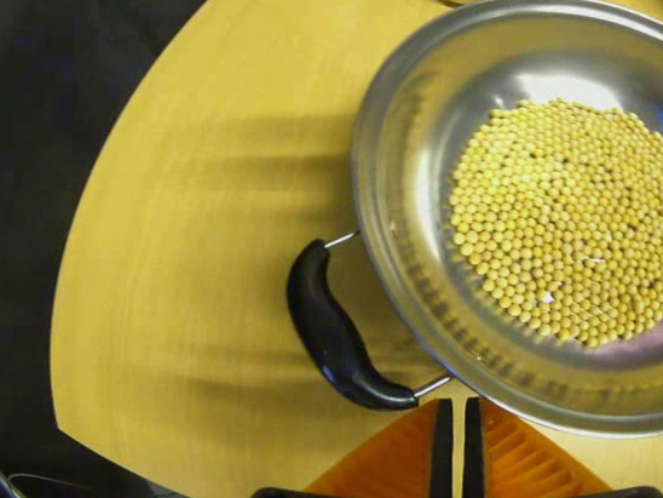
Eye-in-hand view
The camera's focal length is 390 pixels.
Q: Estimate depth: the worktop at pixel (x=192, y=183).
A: It's about 26.9 cm away.
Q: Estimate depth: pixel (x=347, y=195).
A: It's about 24.3 cm away.
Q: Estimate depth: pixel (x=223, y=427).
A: It's about 21.3 cm away.
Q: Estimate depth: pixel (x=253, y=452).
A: It's about 20.5 cm away.
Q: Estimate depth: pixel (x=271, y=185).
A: It's about 25.4 cm away.
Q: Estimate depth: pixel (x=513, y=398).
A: It's about 12.0 cm away.
